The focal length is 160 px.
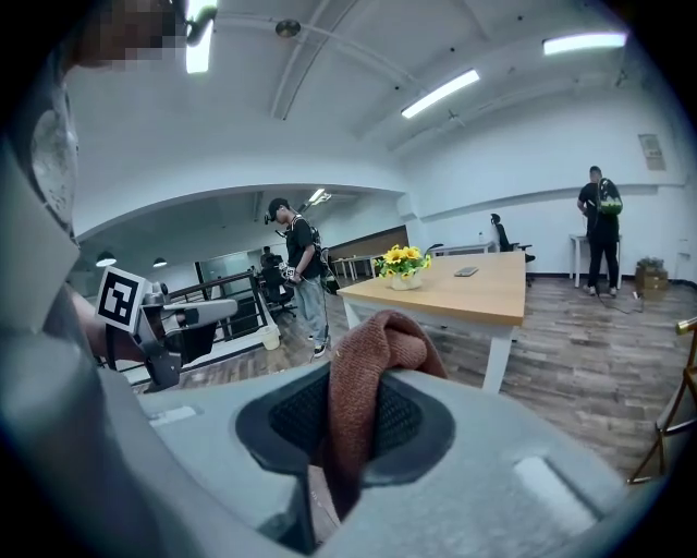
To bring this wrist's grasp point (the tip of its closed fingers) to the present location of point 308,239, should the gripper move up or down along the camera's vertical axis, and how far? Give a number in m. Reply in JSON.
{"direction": "up", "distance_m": 0.404}

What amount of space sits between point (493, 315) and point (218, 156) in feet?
9.460

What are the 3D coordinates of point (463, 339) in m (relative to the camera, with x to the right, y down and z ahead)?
(1.018, 0.547, 1.281)

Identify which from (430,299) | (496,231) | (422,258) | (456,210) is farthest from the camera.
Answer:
(456,210)

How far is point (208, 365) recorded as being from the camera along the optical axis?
1.506 meters

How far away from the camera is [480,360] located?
3.194 ft

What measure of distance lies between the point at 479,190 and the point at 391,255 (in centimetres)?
323.6

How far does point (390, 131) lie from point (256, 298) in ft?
12.879

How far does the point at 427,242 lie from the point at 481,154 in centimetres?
222.0

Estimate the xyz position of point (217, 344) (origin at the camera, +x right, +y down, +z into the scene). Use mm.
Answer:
(-1877, 918, 1837)

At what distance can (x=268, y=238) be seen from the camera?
17.771 feet

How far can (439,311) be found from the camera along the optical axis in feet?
1.393

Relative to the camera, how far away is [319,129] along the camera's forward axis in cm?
224.2

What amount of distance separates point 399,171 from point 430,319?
13.299ft

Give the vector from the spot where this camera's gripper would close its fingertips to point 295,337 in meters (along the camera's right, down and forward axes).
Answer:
(-0.740, 0.723, 1.968)

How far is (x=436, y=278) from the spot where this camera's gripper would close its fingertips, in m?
0.746

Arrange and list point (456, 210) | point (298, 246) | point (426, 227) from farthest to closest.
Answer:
1. point (426, 227)
2. point (456, 210)
3. point (298, 246)

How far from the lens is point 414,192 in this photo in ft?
11.516

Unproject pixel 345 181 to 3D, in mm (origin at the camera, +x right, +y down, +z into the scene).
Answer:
(-98, -1682, 2580)

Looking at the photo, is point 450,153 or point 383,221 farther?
point 383,221

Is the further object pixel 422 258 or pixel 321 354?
pixel 321 354

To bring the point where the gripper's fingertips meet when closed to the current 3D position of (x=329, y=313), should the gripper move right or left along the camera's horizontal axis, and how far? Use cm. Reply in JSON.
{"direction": "left", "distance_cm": 37.7}

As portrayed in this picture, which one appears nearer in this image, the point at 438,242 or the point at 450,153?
the point at 450,153

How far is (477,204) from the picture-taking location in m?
2.548

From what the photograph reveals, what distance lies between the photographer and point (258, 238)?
5241 mm

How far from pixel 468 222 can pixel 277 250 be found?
18.687 feet

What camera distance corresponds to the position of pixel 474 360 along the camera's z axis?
39.41 inches
